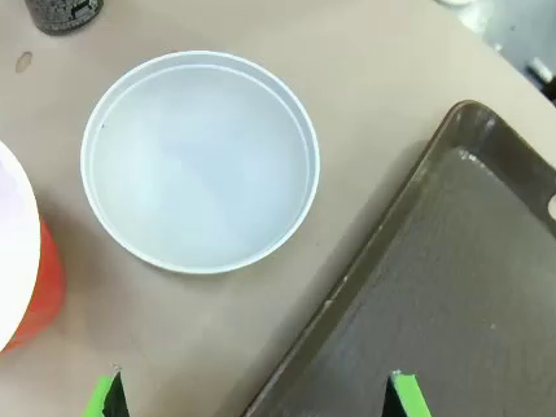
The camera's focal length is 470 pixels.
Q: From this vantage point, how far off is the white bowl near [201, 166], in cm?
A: Maybe 26.2cm.
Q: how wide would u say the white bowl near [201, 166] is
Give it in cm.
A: It's about 11.3cm across.
